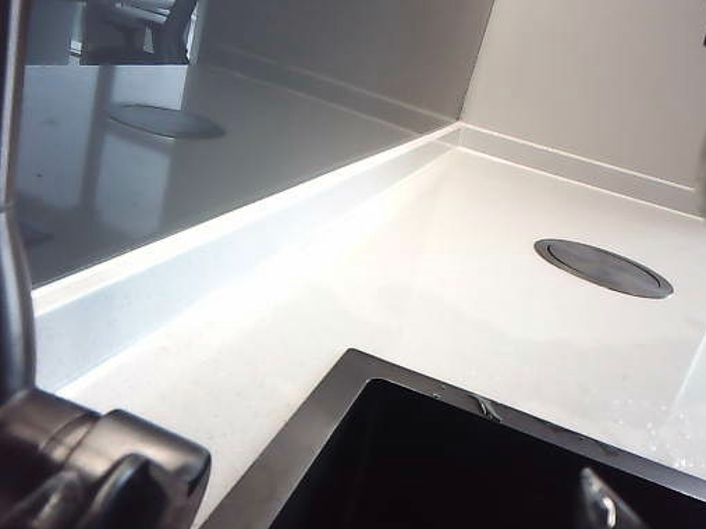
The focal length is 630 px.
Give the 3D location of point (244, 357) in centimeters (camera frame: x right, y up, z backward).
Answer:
(-6.7, -5.7, -39.7)

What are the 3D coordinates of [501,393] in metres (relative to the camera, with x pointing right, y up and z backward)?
(0.101, -0.087, -0.425)

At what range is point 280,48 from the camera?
1.612ft

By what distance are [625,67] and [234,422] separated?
3.641ft

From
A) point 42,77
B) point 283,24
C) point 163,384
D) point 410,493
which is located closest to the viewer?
point 42,77

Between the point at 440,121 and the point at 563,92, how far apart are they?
0.939ft

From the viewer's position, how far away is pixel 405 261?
0.63 meters

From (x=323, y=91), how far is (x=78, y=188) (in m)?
0.32

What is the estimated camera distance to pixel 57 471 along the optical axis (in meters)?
0.17

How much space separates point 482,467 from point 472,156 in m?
0.97

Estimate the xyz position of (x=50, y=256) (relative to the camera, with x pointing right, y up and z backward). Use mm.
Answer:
(-148, 4, -321)

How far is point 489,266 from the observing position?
66.6cm

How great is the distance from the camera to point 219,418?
0.34m

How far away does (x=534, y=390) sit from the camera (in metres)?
0.44

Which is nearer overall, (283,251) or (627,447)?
(627,447)

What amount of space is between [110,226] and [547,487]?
297 millimetres

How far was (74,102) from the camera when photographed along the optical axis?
1.004 feet

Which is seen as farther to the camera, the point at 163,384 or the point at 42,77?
the point at 163,384

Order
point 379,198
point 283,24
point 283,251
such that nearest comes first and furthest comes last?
point 283,24, point 283,251, point 379,198

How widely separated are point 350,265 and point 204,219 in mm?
168

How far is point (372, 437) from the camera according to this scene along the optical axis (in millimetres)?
399

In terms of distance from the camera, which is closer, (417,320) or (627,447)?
(627,447)

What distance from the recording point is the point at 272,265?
529 millimetres
